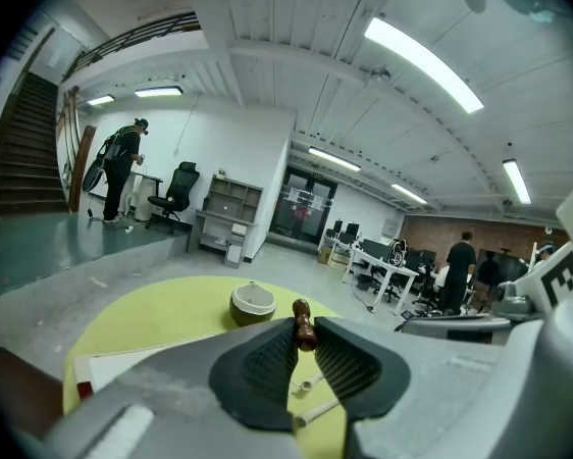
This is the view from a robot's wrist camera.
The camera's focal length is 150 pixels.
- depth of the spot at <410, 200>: 3.80 metres
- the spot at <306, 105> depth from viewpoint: 2.14 metres
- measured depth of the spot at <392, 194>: 3.85 metres
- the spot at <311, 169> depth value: 4.28 metres
